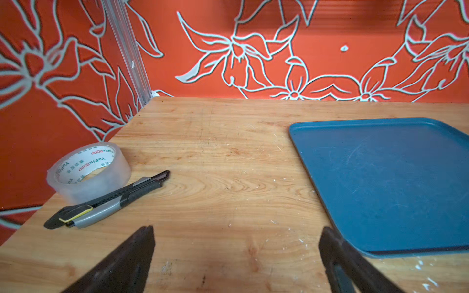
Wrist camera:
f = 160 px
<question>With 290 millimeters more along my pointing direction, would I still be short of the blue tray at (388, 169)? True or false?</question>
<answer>False</answer>
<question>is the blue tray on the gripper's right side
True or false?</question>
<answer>True</answer>
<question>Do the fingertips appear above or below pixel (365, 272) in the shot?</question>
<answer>Above</answer>
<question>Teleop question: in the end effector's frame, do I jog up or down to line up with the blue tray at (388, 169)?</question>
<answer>Down</answer>
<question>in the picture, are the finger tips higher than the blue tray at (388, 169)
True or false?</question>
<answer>False</answer>
